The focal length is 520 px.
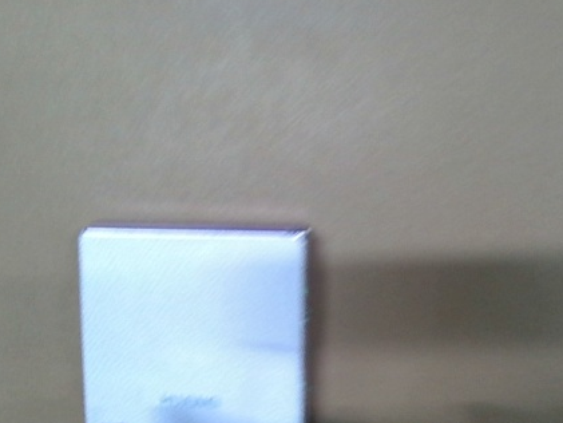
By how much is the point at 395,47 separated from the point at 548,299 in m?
0.099

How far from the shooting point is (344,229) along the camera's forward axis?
17.8 cm

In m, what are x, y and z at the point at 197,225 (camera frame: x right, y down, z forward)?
(-0.030, 0.005, 0.188)

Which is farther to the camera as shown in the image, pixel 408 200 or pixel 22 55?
pixel 22 55

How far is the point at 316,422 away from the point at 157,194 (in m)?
0.100

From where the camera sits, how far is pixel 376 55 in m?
0.175

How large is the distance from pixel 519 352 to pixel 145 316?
12.8 cm

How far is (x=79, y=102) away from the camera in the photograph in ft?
0.640

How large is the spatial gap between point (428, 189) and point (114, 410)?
132 millimetres

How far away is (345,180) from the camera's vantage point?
0.178 m

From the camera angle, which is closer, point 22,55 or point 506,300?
point 506,300

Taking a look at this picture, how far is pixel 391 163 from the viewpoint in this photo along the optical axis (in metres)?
0.175

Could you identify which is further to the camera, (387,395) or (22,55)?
(22,55)

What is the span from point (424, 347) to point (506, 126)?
7.9 centimetres

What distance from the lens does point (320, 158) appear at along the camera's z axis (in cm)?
17.9

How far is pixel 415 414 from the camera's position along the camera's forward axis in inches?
6.90

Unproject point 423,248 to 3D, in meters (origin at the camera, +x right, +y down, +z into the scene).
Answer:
(0.048, 0.013, 0.174)

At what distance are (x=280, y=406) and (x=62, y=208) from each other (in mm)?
108

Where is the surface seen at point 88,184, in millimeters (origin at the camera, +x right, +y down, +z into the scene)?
(-70, -10, 195)

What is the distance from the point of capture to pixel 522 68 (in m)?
0.167

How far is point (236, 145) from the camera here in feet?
0.607
